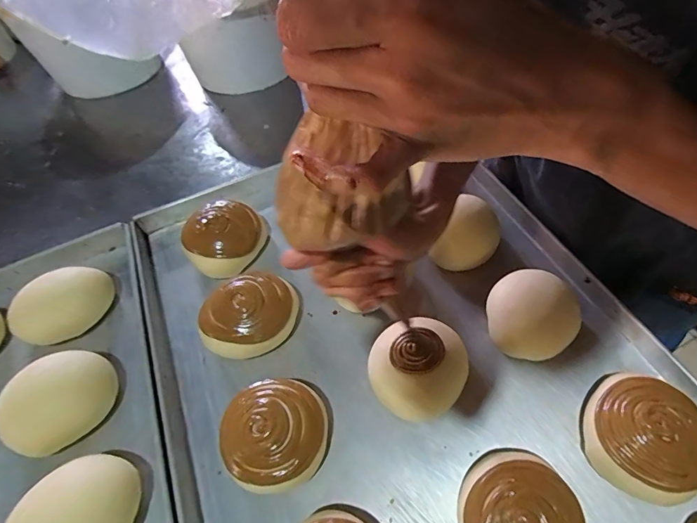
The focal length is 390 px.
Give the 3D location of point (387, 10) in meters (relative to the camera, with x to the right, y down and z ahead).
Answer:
(0.014, -0.088, 0.138)

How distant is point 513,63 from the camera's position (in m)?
0.147

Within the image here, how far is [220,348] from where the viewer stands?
0.421 m

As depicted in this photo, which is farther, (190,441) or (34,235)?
(34,235)

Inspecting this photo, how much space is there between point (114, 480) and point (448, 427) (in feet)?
0.964

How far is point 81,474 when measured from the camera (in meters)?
0.361

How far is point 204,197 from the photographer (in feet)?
1.827

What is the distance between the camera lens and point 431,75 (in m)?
0.146

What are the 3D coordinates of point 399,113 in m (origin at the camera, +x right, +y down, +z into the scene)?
(0.022, -0.061, 0.162)

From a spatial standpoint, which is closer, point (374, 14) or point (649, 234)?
point (374, 14)

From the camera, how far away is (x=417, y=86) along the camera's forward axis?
14.9 centimetres

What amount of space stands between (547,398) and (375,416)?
17.1cm

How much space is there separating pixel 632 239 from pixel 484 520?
30.1 cm

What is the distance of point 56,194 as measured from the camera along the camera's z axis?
0.627 metres

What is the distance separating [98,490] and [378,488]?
23.4 centimetres

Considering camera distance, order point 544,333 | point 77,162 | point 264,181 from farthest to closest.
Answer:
point 77,162 > point 264,181 > point 544,333

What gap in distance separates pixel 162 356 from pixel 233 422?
0.441 feet

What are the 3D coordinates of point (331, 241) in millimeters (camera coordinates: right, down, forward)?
(-9, -12, 236)

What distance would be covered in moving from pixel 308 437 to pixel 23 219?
53.5cm

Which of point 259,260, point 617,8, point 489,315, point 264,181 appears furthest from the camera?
point 264,181

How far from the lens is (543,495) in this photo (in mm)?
279

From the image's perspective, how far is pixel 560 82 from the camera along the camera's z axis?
15.3cm
